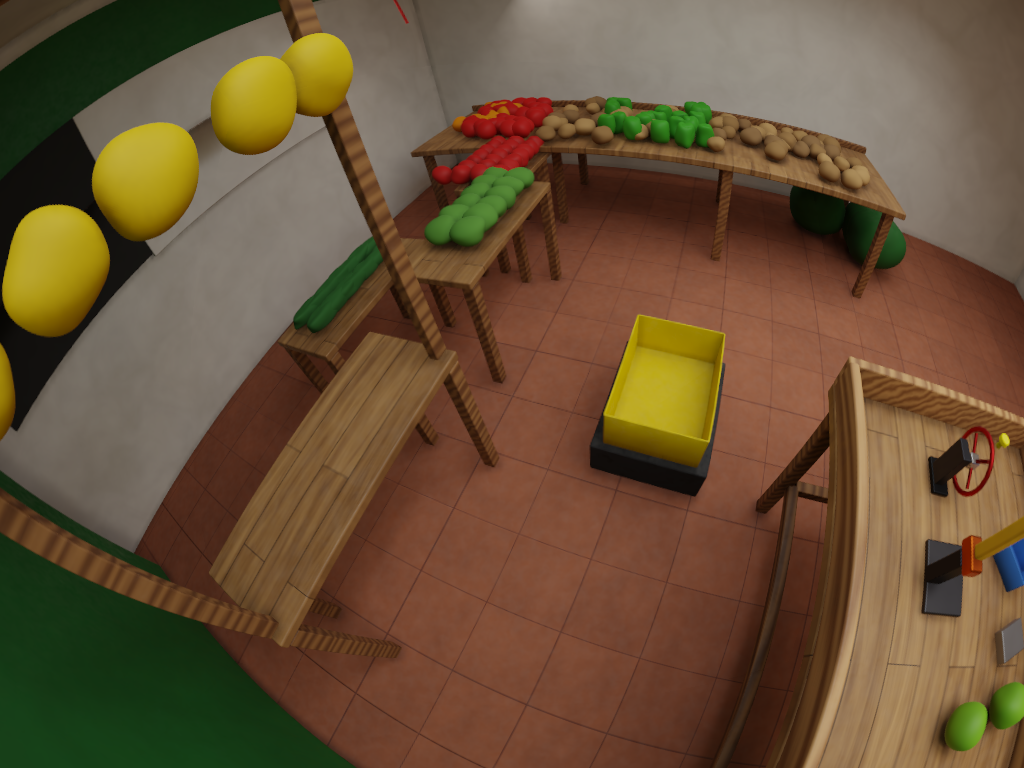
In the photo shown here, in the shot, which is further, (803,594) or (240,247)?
(240,247)

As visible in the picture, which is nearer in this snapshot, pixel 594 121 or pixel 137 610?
pixel 137 610

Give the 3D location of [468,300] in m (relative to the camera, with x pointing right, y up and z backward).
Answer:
(-0.196, 0.376, -1.813)

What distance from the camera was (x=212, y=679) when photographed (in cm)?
111.5

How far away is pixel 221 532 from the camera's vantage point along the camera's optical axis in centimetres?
195.0

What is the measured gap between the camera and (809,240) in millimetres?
2637

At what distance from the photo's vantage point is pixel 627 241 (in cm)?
290.5

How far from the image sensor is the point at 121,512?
1.831 m

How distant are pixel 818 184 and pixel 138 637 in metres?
4.178

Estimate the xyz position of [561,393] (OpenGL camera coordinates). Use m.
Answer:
(0.263, -0.050, -2.163)

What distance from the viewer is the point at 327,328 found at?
1830 mm

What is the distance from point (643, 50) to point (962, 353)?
11.864 ft

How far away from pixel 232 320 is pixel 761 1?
16.041ft

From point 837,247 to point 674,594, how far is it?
3.084 meters

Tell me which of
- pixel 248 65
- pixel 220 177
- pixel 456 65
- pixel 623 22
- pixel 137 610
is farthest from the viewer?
pixel 456 65

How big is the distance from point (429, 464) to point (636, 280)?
1.774 m

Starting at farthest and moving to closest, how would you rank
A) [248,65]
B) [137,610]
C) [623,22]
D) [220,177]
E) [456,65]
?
[456,65]
[623,22]
[220,177]
[137,610]
[248,65]

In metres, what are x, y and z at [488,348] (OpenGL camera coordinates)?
(-0.118, 0.178, -2.051)

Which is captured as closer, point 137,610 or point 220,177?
point 137,610

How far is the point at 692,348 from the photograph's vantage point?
1815 mm

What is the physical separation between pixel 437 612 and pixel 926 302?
158.53 inches

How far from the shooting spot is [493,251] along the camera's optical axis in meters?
1.831

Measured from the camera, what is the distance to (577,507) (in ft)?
5.793
